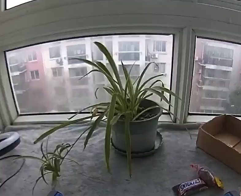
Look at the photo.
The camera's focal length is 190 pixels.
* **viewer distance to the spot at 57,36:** 0.583 m
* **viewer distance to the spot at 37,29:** 0.547 m
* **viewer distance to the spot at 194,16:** 0.480 m
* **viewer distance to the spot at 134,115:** 0.490 m
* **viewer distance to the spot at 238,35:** 0.482 m
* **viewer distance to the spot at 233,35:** 0.492 m
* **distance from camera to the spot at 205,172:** 0.367 m
